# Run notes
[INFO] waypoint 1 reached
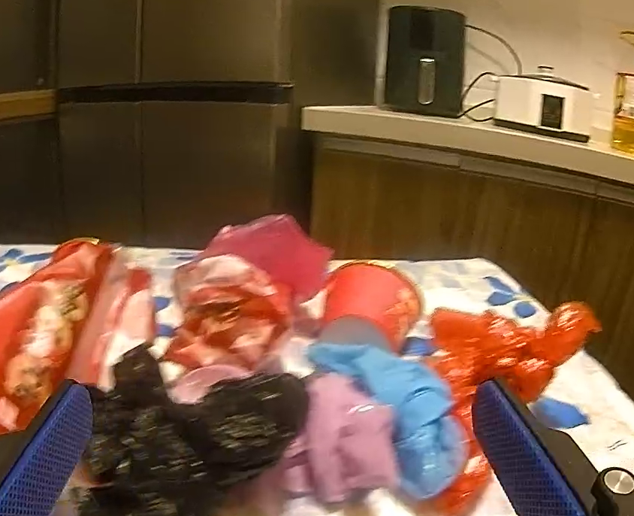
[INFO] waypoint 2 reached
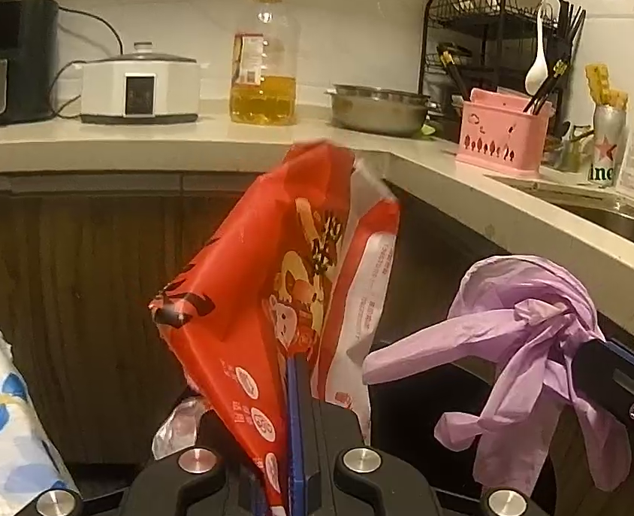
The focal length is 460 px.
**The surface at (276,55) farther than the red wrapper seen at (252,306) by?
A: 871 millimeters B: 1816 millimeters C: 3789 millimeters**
A

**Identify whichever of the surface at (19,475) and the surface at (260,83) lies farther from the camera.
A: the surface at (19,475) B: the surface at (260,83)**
B

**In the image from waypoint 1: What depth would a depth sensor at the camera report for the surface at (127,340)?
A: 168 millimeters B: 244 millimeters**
B

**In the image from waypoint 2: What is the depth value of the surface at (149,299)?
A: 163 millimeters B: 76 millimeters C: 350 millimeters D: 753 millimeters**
D

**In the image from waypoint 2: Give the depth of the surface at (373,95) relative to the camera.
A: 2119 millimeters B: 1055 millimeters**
B

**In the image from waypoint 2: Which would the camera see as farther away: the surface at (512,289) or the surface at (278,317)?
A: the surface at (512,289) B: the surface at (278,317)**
A

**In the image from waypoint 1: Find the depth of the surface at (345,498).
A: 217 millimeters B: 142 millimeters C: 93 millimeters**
A

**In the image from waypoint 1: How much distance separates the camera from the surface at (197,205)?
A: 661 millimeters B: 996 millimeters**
B

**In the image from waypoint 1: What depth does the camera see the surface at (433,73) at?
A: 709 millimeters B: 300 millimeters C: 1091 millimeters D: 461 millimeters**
C

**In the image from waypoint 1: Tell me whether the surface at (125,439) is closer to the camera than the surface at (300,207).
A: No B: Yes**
B

